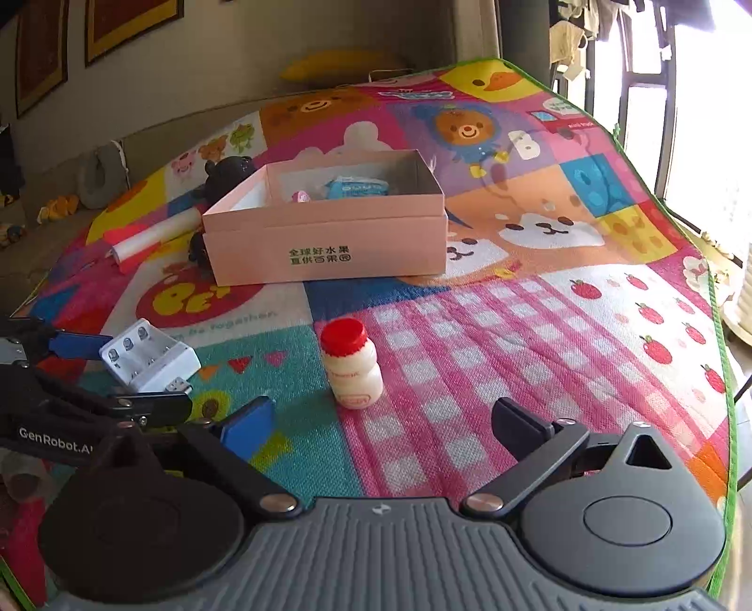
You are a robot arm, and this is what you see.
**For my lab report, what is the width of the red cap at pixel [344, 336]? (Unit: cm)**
approx. 2.1 centimetres

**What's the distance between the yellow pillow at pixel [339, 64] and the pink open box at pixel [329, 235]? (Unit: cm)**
approx. 96.4 centimetres

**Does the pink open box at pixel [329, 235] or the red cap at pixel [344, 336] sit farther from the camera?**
the pink open box

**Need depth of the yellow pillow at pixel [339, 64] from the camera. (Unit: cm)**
approx. 88.5 centimetres

